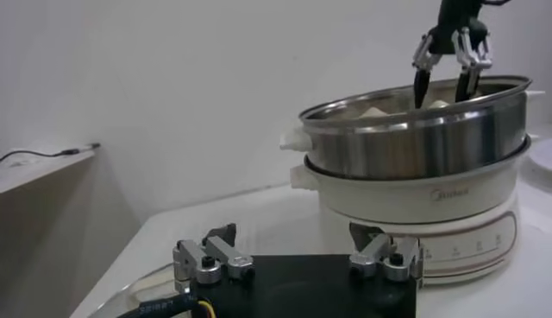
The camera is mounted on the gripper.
Need to know the nearer one: the spot at pixel [361, 122] or the spot at pixel [288, 18]. -> spot at pixel [361, 122]
Need to know the nearer one: the spot at pixel [177, 161] or the spot at pixel [384, 149]. -> spot at pixel [384, 149]
What's the distance to the spot at pixel [87, 230] from the camera position (centimetres)? Number only. -> 78.7
What's the range from the camera to the spot at pixel [65, 180] (centimetres)? Number only. -> 74.4
Give the depth of the spot at pixel [100, 227] relative to the camera. Measure in centimetres. Number only. -> 78.9
